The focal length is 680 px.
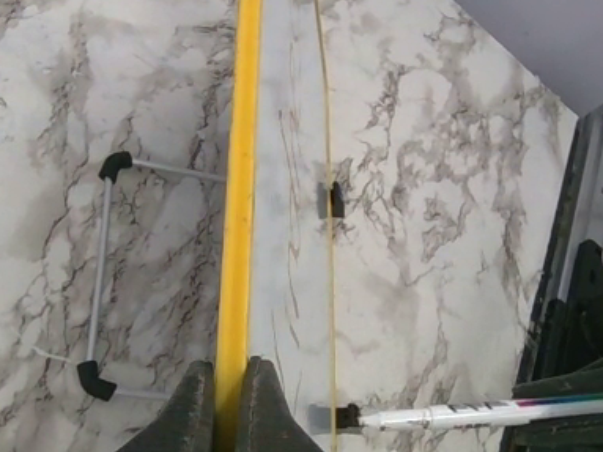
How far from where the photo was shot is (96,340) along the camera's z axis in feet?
1.218

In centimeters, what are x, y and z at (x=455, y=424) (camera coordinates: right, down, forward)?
(6.2, 8.0, 27.2)

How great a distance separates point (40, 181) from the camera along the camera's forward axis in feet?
1.301

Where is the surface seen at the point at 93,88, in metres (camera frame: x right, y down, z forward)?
(-0.136, -0.089, 0.447)

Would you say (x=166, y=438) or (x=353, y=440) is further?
(x=353, y=440)

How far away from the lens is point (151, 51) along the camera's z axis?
48.9cm

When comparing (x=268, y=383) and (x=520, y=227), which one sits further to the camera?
(x=520, y=227)

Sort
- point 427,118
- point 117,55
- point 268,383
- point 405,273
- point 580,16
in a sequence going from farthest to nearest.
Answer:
point 580,16, point 427,118, point 405,273, point 117,55, point 268,383

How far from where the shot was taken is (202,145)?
47.6 cm

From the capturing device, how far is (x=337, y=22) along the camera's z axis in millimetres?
621

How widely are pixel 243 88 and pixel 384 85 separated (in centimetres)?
46.0

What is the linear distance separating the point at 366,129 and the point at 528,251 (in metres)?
0.188

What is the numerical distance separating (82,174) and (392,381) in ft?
0.819

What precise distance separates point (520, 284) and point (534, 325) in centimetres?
3.8

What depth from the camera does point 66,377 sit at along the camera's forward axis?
0.354 metres

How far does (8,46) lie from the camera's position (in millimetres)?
427

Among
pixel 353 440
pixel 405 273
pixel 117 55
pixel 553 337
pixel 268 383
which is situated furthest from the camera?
pixel 553 337

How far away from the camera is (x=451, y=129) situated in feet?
2.105

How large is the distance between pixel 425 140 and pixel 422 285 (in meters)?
0.148

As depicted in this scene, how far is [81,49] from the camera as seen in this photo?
1.495ft

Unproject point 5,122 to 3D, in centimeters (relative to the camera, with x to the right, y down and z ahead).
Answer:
(-17.6, -6.1, 40.2)

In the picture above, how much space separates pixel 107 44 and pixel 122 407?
24.9cm

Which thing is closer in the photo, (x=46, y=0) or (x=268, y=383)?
(x=268, y=383)
